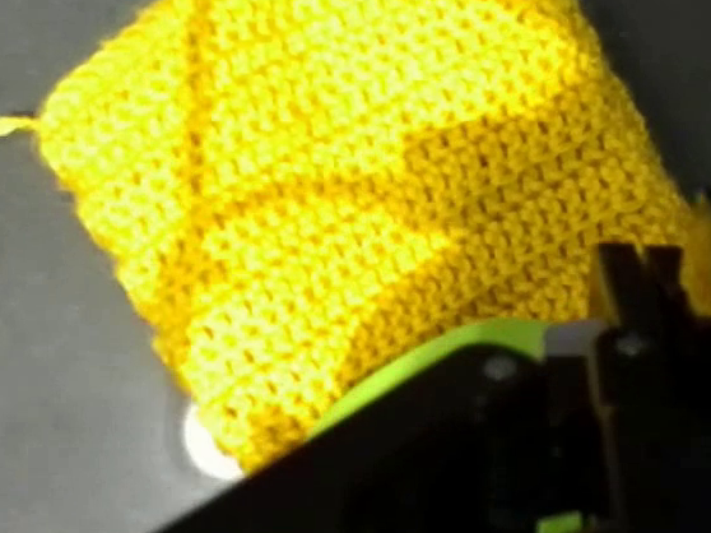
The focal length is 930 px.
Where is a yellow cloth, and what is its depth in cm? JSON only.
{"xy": [349, 125], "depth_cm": 29.5}
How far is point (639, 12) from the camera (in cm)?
31.8
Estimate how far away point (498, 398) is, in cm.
11.3
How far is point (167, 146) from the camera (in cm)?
28.5
